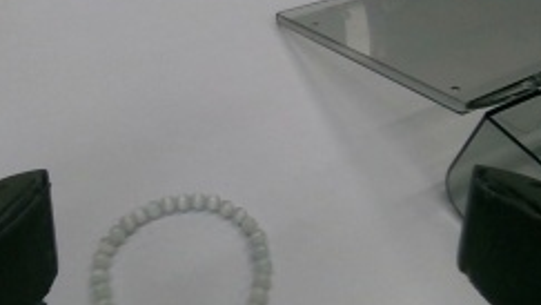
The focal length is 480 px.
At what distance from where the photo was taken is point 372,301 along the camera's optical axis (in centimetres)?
17.3

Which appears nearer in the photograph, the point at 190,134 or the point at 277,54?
the point at 190,134

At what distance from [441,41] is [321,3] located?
0.227 ft

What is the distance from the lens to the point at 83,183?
0.182 meters

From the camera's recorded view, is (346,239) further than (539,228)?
Yes

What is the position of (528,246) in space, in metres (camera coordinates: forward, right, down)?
(0.084, 0.041, 0.015)

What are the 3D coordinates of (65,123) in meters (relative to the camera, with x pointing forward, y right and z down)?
(0.200, -0.089, -0.013)

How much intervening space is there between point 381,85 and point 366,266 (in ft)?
0.333

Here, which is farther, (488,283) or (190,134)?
(190,134)

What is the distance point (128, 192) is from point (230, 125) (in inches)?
2.20

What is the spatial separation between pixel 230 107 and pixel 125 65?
2.23 inches

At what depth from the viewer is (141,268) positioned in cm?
16.4

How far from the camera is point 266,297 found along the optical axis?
0.165 metres

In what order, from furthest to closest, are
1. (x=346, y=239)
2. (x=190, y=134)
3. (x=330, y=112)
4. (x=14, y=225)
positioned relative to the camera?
(x=330, y=112) > (x=190, y=134) > (x=346, y=239) > (x=14, y=225)

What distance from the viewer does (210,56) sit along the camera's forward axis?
24.2 cm

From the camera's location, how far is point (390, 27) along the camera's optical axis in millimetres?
281

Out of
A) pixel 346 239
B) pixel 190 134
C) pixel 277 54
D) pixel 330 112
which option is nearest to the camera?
pixel 346 239

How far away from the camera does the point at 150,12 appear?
0.850ft

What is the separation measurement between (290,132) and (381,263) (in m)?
0.069

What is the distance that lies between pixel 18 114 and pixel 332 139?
0.139 meters

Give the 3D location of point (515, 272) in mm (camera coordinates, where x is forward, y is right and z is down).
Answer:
(86, 41, 20)

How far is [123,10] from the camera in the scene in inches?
10.11

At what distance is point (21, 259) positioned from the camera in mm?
74
